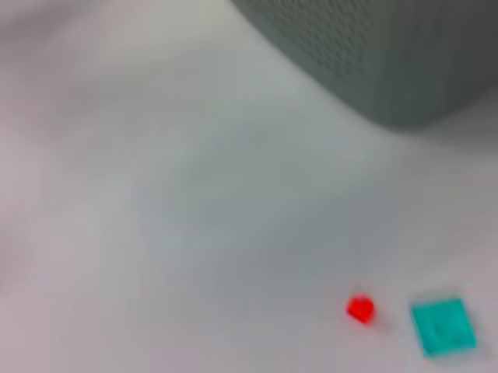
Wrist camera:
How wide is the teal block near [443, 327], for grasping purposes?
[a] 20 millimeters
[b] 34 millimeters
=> [b]
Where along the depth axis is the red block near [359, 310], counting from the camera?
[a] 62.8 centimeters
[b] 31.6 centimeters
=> [b]
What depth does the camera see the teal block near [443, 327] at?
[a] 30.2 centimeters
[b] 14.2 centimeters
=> [a]
